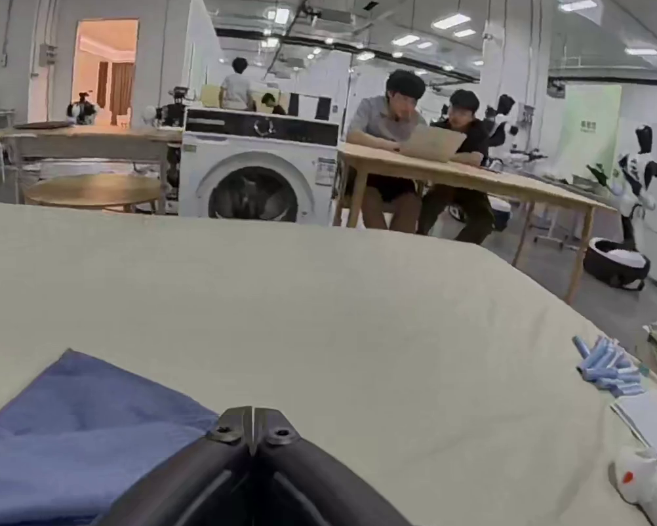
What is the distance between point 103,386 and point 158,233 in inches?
19.93

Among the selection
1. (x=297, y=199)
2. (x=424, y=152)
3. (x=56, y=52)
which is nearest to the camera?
(x=297, y=199)

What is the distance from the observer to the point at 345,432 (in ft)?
1.060

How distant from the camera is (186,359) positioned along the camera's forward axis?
37.0 cm

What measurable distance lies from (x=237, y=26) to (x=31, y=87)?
451.9 centimetres

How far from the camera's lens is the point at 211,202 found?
1330 millimetres

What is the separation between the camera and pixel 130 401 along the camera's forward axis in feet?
0.916

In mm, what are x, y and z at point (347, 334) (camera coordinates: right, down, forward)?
(27, 94, 490)

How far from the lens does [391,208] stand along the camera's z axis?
2116mm

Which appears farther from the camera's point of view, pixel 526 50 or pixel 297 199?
pixel 526 50

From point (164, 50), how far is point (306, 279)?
5.991m

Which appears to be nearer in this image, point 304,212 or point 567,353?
point 567,353

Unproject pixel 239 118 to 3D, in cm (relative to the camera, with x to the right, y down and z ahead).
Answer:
(-30.0, -51.1, 122.0)

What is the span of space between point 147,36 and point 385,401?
6.391m

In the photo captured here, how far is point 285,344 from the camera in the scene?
1.443 ft

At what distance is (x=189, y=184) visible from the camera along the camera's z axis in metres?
1.269

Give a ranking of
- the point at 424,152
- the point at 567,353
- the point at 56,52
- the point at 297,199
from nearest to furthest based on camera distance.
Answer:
the point at 567,353 < the point at 297,199 < the point at 424,152 < the point at 56,52

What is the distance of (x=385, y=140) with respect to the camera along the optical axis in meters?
1.938

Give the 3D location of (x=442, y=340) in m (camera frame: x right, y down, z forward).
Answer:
(0.165, 0.110, 0.516)

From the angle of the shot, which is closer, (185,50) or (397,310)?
(397,310)

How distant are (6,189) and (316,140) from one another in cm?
340.1

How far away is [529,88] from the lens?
217.55 inches

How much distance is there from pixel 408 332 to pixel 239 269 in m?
0.299
